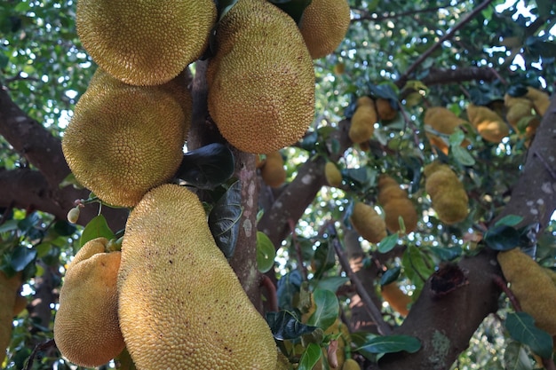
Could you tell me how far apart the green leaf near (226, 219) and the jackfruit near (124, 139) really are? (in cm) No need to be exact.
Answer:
29
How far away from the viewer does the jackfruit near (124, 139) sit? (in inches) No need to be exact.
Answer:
70
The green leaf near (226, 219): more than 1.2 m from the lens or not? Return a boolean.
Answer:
true
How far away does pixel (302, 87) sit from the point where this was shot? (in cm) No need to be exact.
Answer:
181
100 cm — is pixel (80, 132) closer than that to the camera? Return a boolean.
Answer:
false
